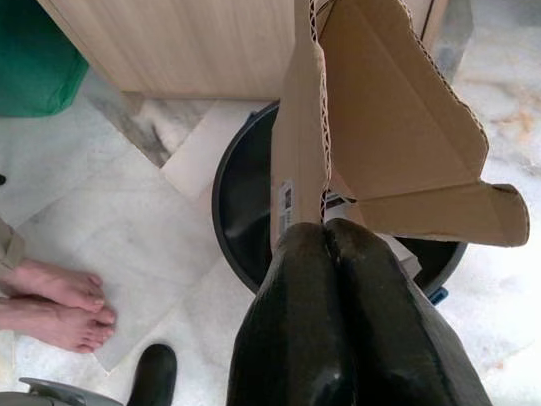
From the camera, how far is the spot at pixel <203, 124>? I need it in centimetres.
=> 85.0 cm.
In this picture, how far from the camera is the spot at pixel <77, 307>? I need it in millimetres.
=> 704 mm.
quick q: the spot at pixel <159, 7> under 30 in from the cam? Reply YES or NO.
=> YES.
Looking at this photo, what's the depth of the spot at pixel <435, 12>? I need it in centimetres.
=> 50.9 cm.
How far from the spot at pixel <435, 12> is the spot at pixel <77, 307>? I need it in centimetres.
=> 71.5 cm.
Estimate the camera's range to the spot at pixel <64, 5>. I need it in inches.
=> 23.6 in.
